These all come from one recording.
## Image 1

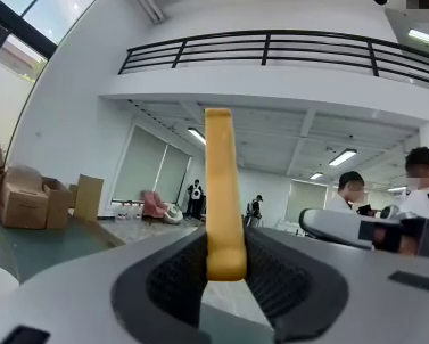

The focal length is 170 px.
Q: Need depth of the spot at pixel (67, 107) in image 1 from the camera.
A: ~2.47m
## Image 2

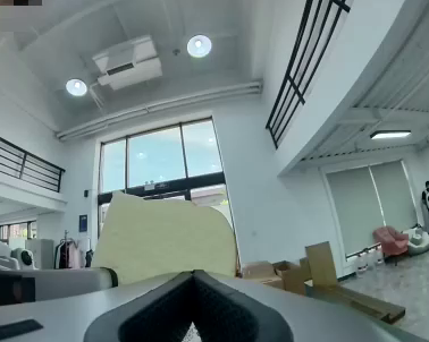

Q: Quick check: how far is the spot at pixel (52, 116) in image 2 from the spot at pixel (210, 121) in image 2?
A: ~4.86m
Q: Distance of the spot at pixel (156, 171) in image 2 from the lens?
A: ~4.33m
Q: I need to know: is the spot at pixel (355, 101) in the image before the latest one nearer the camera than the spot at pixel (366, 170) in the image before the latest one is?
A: Yes
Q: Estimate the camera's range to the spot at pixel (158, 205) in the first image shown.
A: ~5.17m
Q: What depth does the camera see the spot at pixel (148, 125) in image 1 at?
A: ~4.60m
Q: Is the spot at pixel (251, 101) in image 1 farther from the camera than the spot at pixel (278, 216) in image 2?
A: No
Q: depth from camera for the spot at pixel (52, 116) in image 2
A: ~3.83m
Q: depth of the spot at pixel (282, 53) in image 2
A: ~3.03m
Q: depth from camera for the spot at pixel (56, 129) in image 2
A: ~4.01m
